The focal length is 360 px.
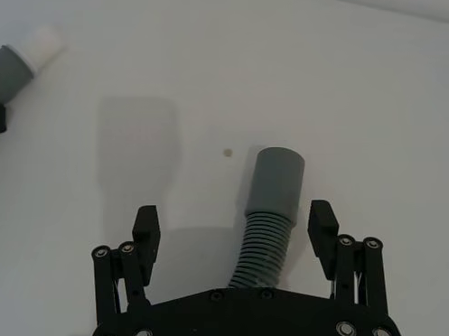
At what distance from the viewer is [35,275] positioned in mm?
189

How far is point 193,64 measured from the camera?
0.25 m

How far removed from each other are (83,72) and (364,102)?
0.632 ft

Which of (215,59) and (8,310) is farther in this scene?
(215,59)

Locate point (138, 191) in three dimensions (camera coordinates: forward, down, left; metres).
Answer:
(0.210, 0.014, 0.051)

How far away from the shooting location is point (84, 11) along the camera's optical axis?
10.18 inches

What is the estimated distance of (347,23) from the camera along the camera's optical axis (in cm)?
27.0

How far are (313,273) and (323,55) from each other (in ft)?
0.50

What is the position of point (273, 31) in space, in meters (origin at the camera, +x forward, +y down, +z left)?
(0.263, -0.101, -0.036)

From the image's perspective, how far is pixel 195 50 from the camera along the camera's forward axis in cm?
25.2

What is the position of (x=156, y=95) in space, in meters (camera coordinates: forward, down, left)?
(0.235, -0.048, 0.046)

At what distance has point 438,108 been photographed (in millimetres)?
247

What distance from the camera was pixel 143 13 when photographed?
261mm

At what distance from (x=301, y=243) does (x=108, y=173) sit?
0.12 metres

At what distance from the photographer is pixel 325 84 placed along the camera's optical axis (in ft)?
0.81

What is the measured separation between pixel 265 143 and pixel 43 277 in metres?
0.15

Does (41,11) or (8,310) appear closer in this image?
(8,310)

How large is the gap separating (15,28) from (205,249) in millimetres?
206

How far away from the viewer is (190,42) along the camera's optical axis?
0.833 ft

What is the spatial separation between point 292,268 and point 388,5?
9.01 inches
